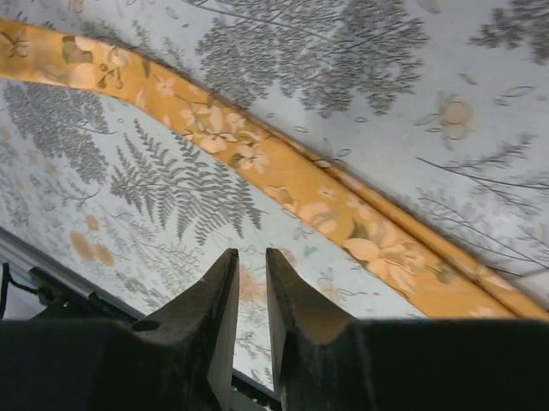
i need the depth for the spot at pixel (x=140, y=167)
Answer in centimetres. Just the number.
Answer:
28.3
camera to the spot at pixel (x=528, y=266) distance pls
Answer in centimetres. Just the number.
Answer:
17.4
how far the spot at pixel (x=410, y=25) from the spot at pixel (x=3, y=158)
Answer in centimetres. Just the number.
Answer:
44.7
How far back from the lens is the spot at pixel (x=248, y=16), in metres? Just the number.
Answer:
0.187
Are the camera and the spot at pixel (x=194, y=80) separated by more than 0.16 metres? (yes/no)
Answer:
yes
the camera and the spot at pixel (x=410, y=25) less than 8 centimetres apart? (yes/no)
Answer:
no
